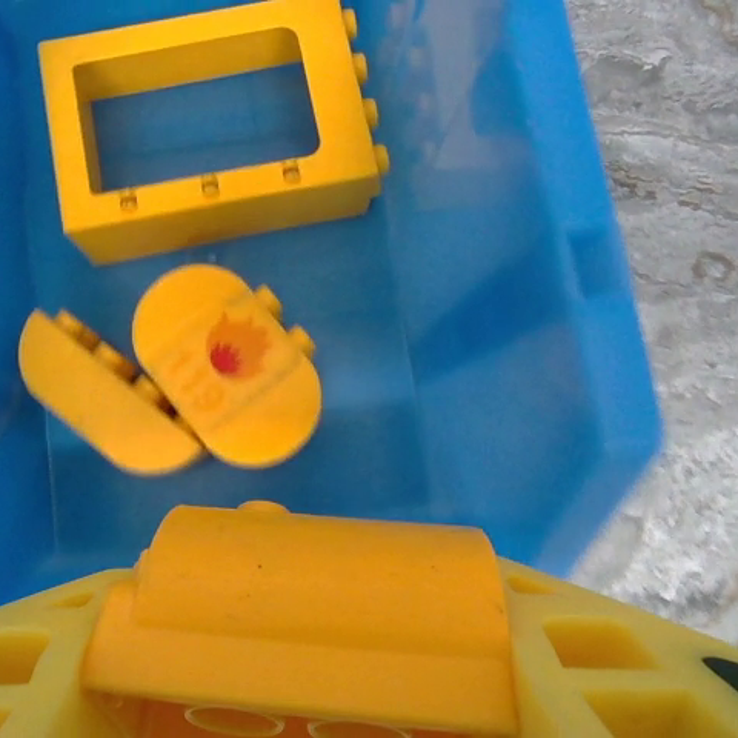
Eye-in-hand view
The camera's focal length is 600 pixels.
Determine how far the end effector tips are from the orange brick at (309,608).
~2.9 centimetres
